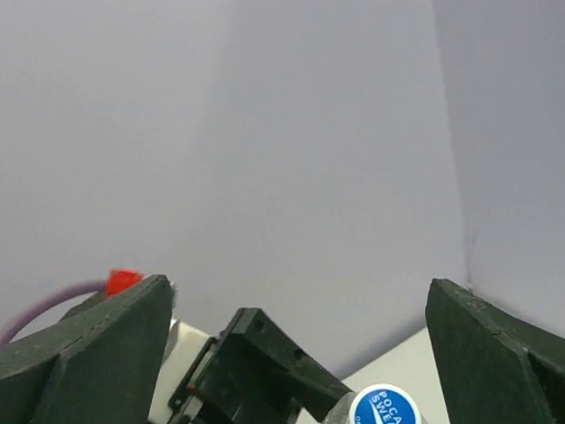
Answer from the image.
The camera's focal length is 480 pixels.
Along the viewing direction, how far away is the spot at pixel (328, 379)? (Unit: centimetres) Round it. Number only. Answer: 30
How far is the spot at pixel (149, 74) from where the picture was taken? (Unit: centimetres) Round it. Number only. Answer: 67
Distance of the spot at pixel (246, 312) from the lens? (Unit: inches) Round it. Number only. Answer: 12
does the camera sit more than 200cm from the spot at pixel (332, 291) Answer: no
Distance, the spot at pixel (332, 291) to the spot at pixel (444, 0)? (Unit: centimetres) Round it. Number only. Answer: 56
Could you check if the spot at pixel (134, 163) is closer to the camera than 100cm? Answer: yes
